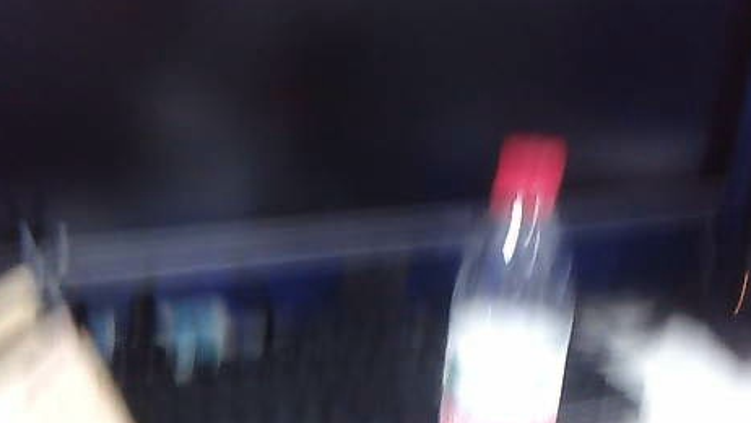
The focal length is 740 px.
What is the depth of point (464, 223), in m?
0.552
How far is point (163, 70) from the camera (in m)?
0.411
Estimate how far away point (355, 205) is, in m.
0.501
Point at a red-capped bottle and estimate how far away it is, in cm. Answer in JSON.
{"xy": [512, 300], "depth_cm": 36.3}
